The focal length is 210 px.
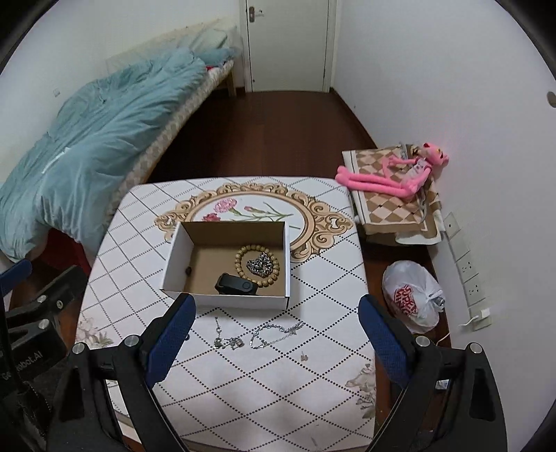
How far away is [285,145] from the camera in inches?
52.36

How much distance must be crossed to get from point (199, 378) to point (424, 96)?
1.177 meters

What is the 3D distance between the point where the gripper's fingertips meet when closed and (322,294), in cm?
22.3

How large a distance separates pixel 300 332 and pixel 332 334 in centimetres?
5.0

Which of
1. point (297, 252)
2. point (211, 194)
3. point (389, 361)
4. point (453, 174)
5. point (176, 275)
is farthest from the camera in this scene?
point (453, 174)

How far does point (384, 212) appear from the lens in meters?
0.719

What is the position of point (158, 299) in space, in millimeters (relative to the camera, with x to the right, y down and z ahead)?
(-208, 111, 325)

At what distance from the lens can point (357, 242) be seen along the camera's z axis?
38.6cm

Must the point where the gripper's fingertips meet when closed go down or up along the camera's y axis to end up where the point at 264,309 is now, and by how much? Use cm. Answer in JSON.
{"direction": "down", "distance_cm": 7.7}

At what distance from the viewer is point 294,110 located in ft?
5.445

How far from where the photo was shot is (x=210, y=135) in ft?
4.716

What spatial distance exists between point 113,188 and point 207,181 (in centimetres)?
27.6

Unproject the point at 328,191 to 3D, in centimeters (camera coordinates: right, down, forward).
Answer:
(11.6, -10.1, 45.9)

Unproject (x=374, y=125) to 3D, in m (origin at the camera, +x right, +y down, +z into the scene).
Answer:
(0.658, -0.746, 1.198)

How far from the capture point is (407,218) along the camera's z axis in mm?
690

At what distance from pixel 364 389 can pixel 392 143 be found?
3.932 ft

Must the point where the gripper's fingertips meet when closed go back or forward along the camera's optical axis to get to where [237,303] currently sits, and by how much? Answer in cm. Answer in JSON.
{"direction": "forward", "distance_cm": 16.2}

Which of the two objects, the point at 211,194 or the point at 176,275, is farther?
the point at 211,194

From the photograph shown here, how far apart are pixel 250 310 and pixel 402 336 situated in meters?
0.276

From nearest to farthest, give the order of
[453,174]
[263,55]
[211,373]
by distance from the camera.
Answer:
[211,373] < [453,174] < [263,55]

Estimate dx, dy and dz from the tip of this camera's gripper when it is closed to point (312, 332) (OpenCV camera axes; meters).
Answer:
(0.053, 0.109, 0.169)

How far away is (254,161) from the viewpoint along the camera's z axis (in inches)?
48.51

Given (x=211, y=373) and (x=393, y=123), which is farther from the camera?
(x=393, y=123)

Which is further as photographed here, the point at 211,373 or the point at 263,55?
the point at 263,55

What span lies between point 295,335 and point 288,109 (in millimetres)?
1887

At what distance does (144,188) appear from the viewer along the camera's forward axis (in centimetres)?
48.3

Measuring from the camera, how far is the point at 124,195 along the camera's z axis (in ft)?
1.663
